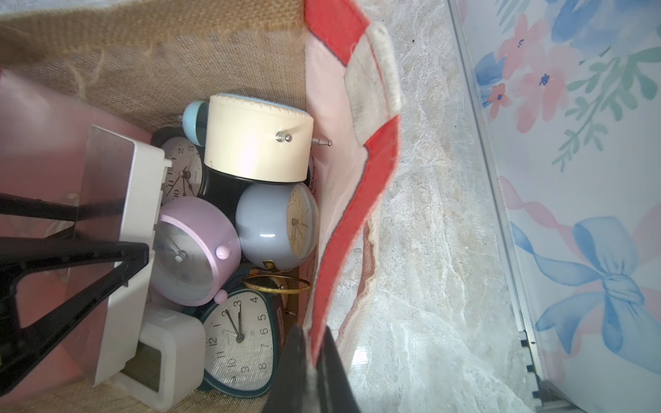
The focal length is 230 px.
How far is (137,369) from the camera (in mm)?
176

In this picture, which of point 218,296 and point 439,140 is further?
point 439,140

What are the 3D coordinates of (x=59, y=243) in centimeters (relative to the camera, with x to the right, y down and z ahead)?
(-13.1, 1.8, 11.7)

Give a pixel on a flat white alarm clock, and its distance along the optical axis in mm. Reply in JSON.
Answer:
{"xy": [139, 200], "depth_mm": 151}

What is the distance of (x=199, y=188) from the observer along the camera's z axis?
21.8cm

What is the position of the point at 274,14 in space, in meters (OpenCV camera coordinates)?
(-0.023, -0.092, 0.118)

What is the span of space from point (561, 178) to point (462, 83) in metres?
0.188

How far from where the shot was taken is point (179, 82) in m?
0.171

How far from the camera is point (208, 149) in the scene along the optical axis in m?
0.183

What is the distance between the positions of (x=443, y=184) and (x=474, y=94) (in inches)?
6.51

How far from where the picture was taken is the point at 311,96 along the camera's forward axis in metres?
0.183

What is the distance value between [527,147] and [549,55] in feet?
0.346

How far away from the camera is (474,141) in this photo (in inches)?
14.07

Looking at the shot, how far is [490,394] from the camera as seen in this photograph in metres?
0.299

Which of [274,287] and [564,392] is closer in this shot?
[274,287]

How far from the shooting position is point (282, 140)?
0.169 meters

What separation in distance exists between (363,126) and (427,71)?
0.343 metres

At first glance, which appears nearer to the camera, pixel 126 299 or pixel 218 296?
pixel 126 299

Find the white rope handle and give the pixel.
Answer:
[375, 82]
